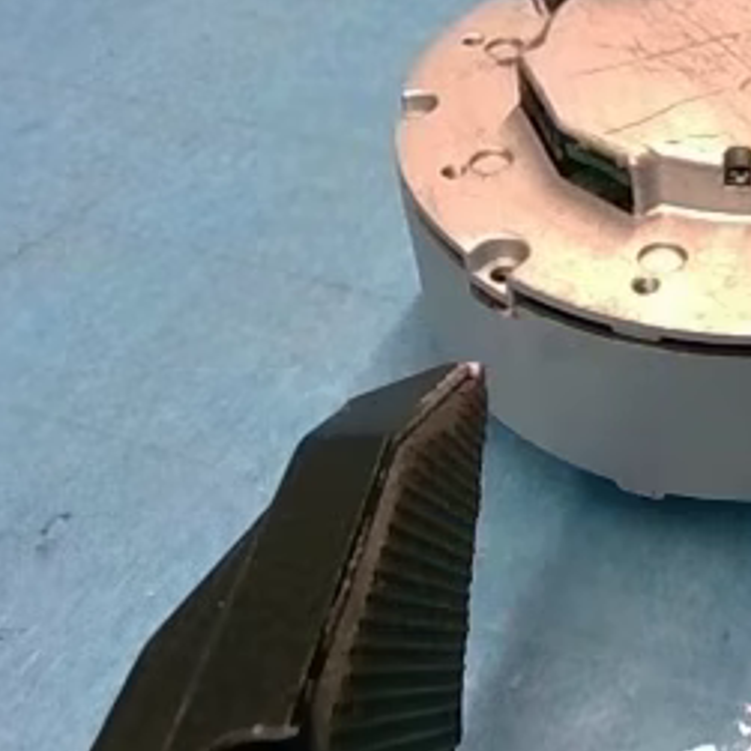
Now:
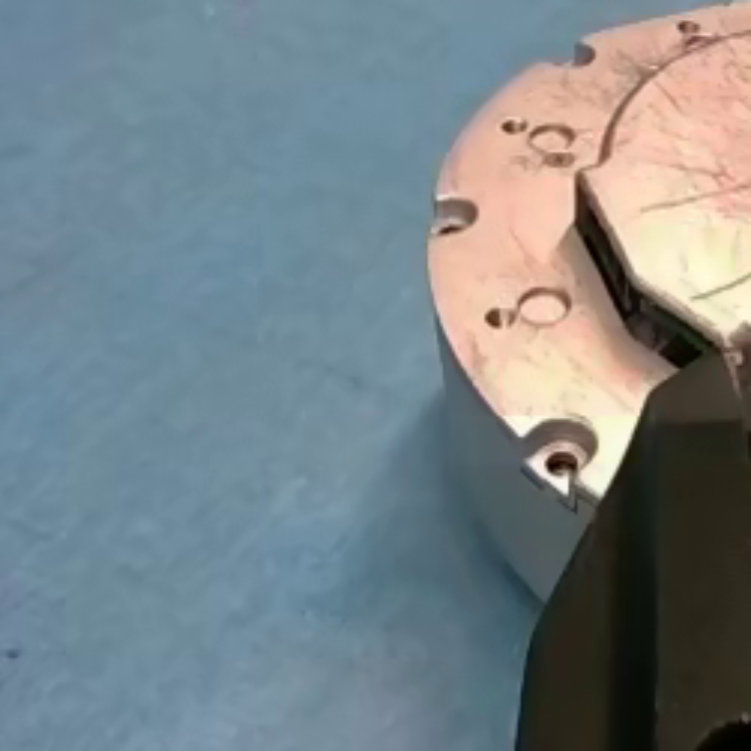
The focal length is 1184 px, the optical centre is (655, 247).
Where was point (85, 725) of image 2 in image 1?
[130, 564]
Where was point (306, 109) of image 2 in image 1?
[285, 69]
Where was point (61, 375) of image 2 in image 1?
[88, 303]
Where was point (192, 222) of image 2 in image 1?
[191, 171]
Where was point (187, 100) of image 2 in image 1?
[179, 71]
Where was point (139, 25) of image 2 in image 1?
[132, 11]
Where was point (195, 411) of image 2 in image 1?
[204, 321]
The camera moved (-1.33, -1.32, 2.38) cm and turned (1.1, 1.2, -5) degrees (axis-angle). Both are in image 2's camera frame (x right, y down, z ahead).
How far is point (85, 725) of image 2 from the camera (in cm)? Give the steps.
Same point in image 1: (130, 564)
Lens distortion: too large to triangulate
Depth by eye ~ 12.1 cm
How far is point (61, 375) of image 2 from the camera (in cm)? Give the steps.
Same point in image 1: (88, 303)
Lens distortion: too large to triangulate
Depth by eye ~ 15.7 cm
